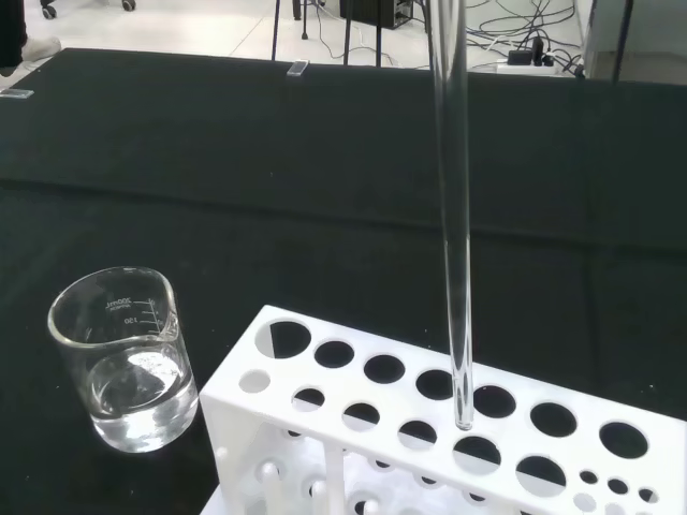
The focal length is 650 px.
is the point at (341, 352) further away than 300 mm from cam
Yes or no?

Yes

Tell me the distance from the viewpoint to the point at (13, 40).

2498 mm

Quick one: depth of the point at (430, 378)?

350 mm

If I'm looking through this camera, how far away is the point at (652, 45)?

2072 mm

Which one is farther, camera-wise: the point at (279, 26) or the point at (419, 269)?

The point at (279, 26)

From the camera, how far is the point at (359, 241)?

574 mm

